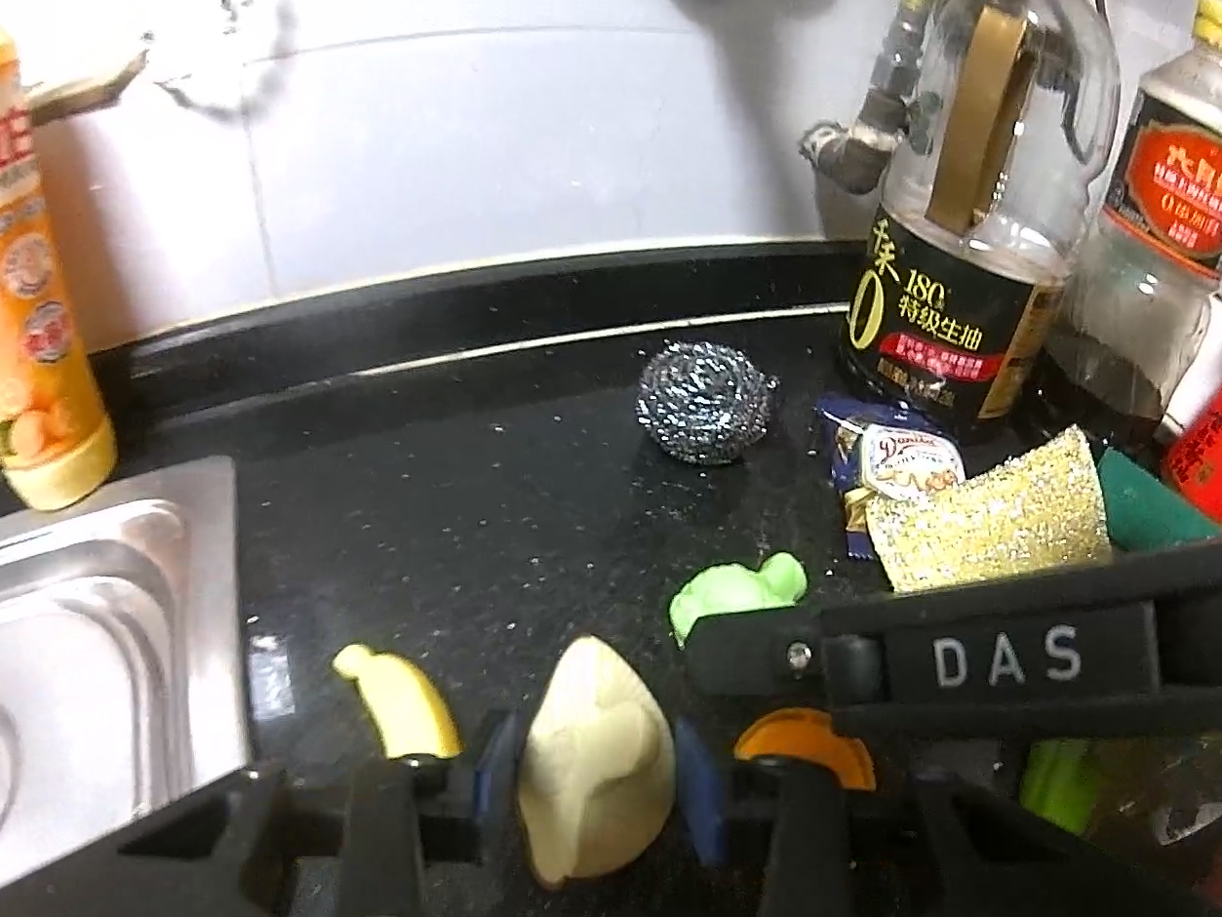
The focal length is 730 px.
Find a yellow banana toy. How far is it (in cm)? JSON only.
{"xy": [401, 701], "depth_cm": 20.1}
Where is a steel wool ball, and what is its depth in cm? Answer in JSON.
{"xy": [704, 401], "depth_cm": 28.3}
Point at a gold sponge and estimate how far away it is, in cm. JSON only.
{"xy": [988, 511], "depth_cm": 25.2}
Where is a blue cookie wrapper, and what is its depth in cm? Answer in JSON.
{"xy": [886, 463], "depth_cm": 28.8}
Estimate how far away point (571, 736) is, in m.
0.142
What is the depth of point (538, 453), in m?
0.307
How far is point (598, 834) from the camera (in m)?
0.137
